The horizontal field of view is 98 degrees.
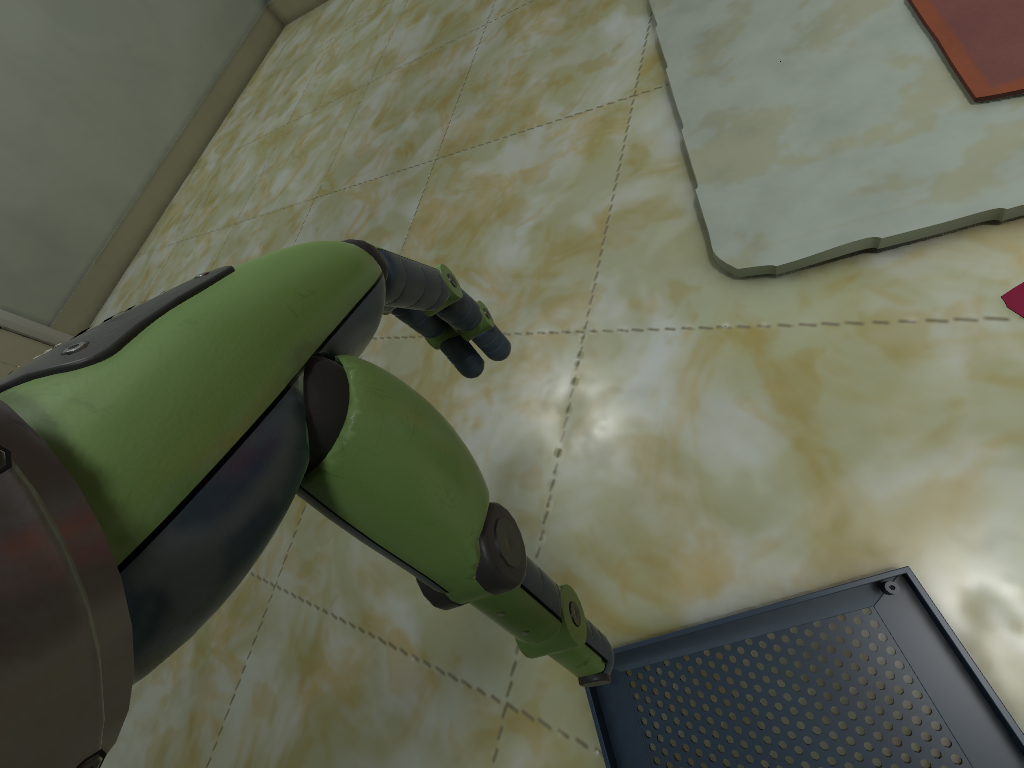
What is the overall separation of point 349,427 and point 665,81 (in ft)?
2.515

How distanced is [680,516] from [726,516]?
1.53 inches

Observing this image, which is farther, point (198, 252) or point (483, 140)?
point (198, 252)

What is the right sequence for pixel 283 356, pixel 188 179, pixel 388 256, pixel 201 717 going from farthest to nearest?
pixel 188 179, pixel 201 717, pixel 388 256, pixel 283 356

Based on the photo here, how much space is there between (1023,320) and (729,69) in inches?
17.41

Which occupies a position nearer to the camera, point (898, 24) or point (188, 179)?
point (898, 24)

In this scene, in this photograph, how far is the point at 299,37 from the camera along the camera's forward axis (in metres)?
1.801

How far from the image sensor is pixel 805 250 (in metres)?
0.430

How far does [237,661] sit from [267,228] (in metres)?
1.012

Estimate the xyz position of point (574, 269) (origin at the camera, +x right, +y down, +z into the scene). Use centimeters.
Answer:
(8.3, -15.3, 59.3)

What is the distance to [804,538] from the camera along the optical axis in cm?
36.0

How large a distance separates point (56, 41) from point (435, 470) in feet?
7.759

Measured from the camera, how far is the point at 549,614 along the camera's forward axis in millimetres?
120

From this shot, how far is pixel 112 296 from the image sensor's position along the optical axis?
167.9 cm

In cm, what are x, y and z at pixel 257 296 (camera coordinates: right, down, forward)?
(-4.4, -1.5, 7.7)

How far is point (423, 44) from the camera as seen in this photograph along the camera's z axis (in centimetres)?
114.2

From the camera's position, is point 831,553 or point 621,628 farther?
point 621,628

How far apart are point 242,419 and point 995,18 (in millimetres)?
717

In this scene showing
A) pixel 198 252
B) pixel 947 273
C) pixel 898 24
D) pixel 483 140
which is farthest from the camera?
pixel 198 252

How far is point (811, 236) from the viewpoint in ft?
1.420

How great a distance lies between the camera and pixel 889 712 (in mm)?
298

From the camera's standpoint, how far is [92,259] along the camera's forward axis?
5.422 ft

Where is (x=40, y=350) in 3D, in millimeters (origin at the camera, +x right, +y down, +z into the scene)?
(-1689, -120, 1593)
